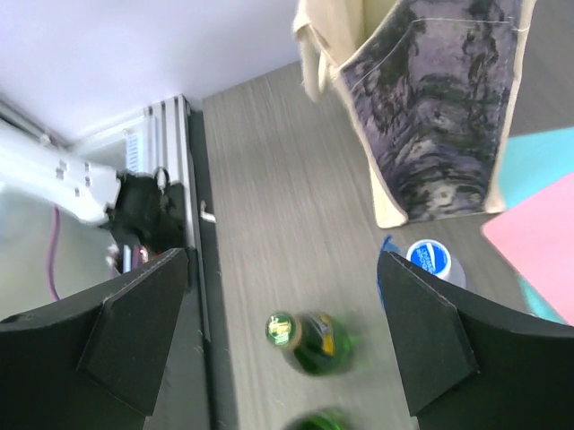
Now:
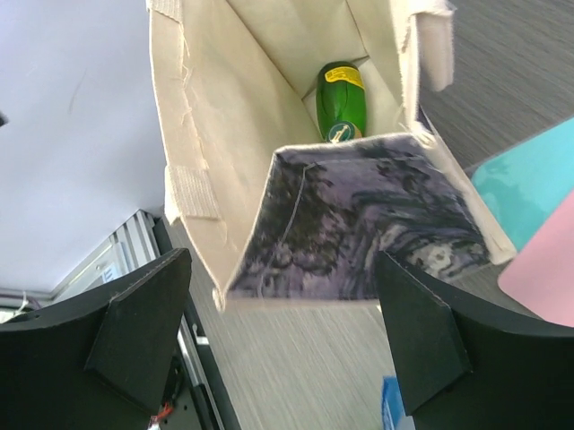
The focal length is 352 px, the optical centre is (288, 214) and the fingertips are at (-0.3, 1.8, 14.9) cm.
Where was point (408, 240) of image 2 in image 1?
[428, 166]
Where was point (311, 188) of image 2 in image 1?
[408, 42]
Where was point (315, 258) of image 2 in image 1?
[381, 109]
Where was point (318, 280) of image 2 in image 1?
[374, 130]
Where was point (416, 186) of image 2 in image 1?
[480, 72]
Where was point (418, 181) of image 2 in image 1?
[485, 64]
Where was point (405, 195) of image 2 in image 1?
[464, 85]
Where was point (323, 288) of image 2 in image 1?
[373, 140]
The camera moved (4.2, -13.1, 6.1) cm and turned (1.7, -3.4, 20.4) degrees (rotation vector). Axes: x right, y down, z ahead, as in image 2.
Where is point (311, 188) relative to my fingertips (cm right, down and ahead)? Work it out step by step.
Same point in image 1: (408, 42)
Lens distortion: small
Corrected for the turn = (408, 42) rotated by (-1.7, 3.4, -20.4) degrees = (363, 17)
Parallax in y = 17 - 188 = -171 px
Pixels from centre = 17 - 214 = -197 px
Depth = (focal length · move down - pixels from centre · move ahead) / parallax = (352 · (-13.1) - (-197) · 6.1) / (-171) = (-4611.2 - (-1201.7)) / (-171) = -3409.5 / (-171) = 19.9 cm
Right of the camera = (x - centre x) · depth / focal length = (311 - 288) · 19.9 / 352 = 1.3 cm
Down from the camera = (y - centre y) · depth / focal length = (188 - 214) · 19.9 / 352 = -1.5 cm
Offset = (right, down, depth) - fingertips = (1.3, -1.5, 19.9) - (-0.3, 1.8, 14.9) = (1.6, -3.3, 5.0) cm
Between the fingers? no
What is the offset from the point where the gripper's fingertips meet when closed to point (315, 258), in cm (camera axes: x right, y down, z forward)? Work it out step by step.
Same point in image 1: (381, 109)
Lens distortion: small
Corrected for the turn = (381, 109) rotated by (-1.7, 3.4, -20.4) degrees = (361, 89)
Parallax in y = 89 - 258 = -169 px
Pixels from centre = 89 - 214 = -125 px
Depth = (focal length · move down - pixels from centre · move ahead) / parallax = (352 · (-13.1) - (-125) · 6.1) / (-169) = (-4611.2 - (-762.5)) / (-169) = -3848.7 / (-169) = 22.8 cm
Right of the camera = (x - centre x) · depth / focal length = (315 - 288) · 22.8 / 352 = 1.7 cm
Down from the camera = (y - centre y) · depth / focal length = (258 - 214) · 22.8 / 352 = 2.9 cm
Offset = (right, down, depth) - fingertips = (1.7, 2.9, 22.8) - (-0.3, 1.8, 14.9) = (2.0, 1.1, 7.9) cm
Between the fingers? no
